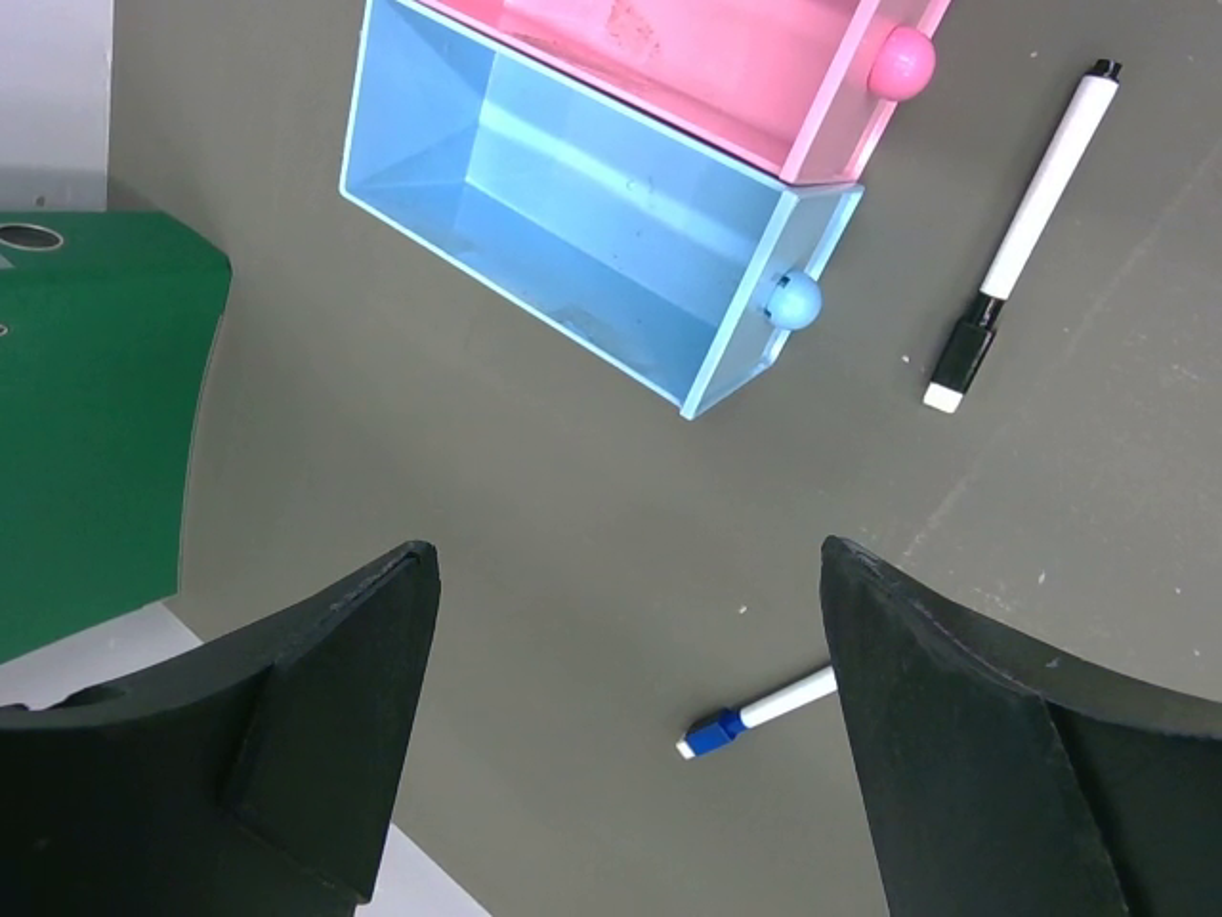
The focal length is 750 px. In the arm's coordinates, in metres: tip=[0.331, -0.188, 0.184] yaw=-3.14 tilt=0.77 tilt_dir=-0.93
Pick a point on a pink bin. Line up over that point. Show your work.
Pink bin: at (791, 85)
Where the gripper would land: (846, 409)
Offset right in the picture ≈ -0.024 m
Offset up in the picture ≈ 0.114 m
Picture right, in the arm's axes = (cos(yaw), sin(yaw)) = (cos(-3.14), sin(-3.14)) = (-1.000, -0.002)
Picture up, in the arm's axes = (-sin(yaw), cos(yaw)) = (0.002, -1.000)
Move = offset right × picture right + offset up × picture up = -0.024 × (-1.000, -0.002) + 0.114 × (0.002, -1.000) = (0.024, -0.114) m
Target = tip + move = (0.331, -0.188) + (0.024, -0.114) = (0.355, -0.302) m
Length of the move = √(0.024² + (-0.114)²) = 0.116 m
Already lined up (within 0.02 m)? 0.116 ≥ 0.02, so no
